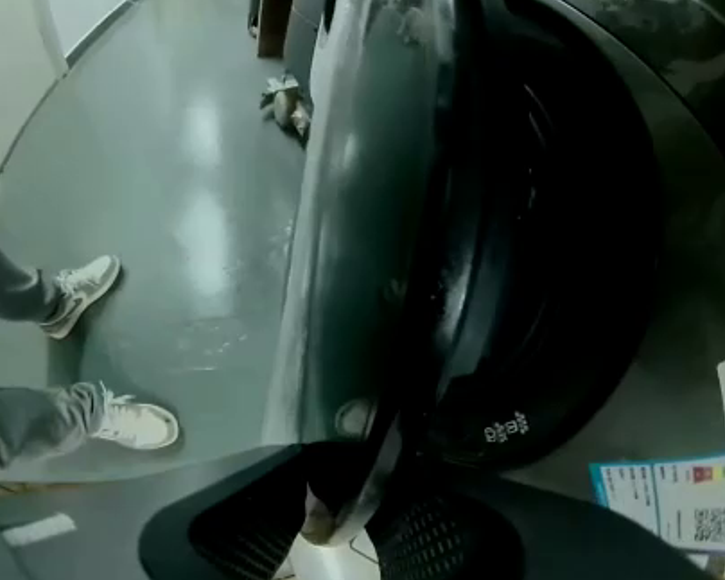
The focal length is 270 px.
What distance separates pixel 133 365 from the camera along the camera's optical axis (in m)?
0.517

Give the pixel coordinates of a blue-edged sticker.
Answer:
(695,494)

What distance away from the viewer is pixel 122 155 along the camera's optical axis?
0.743 meters

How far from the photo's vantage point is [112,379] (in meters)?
0.484

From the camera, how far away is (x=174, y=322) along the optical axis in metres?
0.595

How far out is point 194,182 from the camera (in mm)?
787

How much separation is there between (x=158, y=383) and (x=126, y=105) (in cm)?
125.1

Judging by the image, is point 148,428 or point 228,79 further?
point 228,79

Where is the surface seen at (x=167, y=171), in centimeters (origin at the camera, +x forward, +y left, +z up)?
(77.5, 65.7, 42.4)

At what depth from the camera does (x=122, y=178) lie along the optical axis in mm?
708

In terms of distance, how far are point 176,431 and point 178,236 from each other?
542 millimetres

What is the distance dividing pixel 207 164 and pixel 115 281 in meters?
0.503

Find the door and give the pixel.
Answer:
[383,175]

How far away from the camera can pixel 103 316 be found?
1.752 ft

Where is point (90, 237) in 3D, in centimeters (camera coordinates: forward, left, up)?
(59.8, 81.4, 18.1)

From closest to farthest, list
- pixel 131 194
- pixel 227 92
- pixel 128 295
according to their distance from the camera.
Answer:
pixel 128 295 < pixel 131 194 < pixel 227 92

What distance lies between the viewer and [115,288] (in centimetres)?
57.5

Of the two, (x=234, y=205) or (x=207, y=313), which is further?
(x=234, y=205)

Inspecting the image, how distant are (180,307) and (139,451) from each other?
371 millimetres
